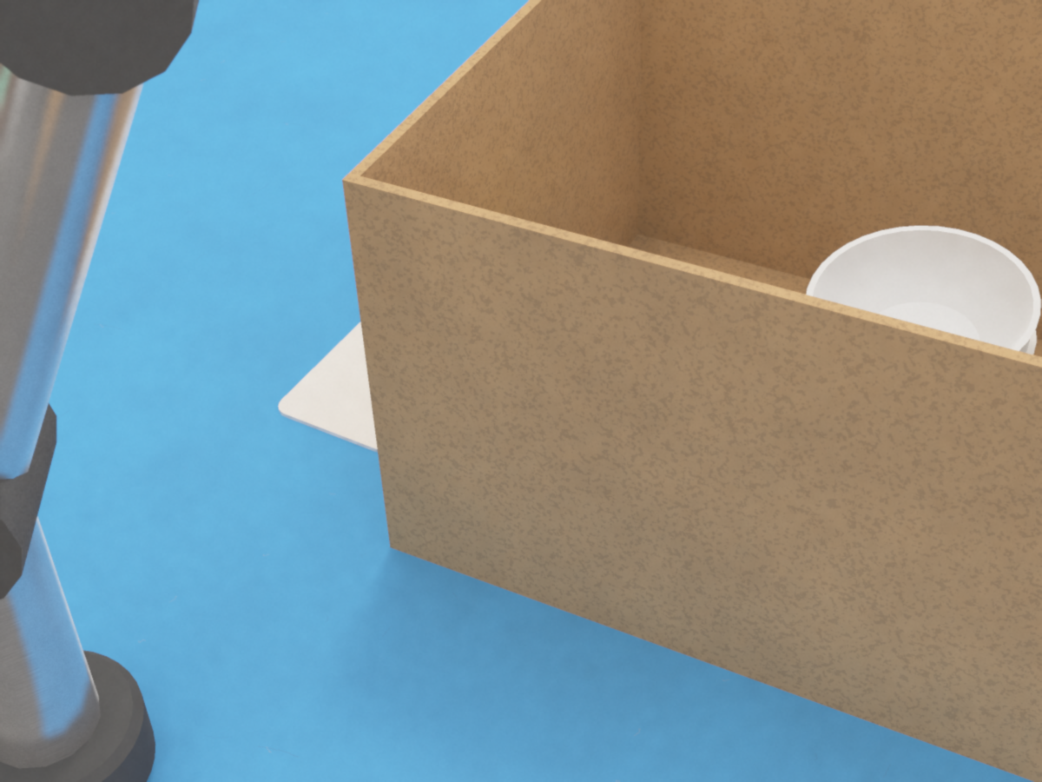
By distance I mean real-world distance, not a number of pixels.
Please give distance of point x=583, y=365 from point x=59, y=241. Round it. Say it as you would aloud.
twenty-four centimetres

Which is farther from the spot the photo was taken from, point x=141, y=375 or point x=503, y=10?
point x=503, y=10

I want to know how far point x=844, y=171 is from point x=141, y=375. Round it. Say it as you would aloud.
forty-two centimetres

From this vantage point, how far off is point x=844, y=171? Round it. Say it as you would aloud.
eighty-eight centimetres

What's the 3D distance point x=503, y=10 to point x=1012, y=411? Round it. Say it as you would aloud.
seventy-five centimetres

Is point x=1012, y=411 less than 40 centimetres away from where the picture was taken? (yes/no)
no

